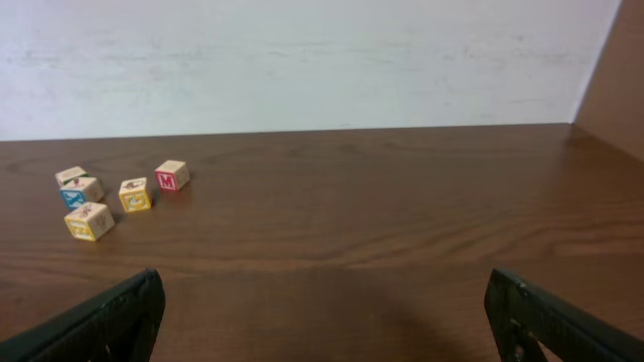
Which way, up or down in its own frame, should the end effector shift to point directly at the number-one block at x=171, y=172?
down

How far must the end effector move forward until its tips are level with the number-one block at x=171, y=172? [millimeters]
320 mm

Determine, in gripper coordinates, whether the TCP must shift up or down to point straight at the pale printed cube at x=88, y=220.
down

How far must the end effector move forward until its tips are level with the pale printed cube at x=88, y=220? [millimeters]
221 mm

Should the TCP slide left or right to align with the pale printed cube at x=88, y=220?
left

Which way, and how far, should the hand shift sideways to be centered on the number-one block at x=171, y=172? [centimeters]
left by 20 cm

